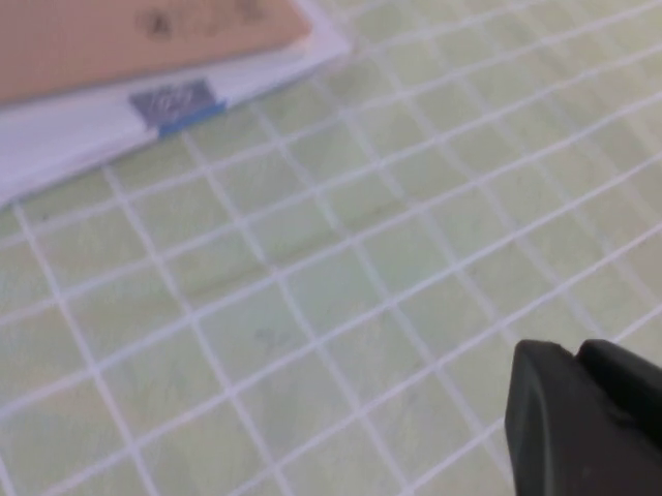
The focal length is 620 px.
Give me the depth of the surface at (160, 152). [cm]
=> approximately 35.6 centimetres
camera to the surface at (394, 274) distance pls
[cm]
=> approximately 34.3 centimetres
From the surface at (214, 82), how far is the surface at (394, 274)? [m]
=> approximately 0.151 metres
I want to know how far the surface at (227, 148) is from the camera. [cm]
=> approximately 36.7 centimetres
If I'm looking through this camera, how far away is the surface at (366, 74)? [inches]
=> approximately 16.5 inches
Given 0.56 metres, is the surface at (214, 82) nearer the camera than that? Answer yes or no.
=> yes
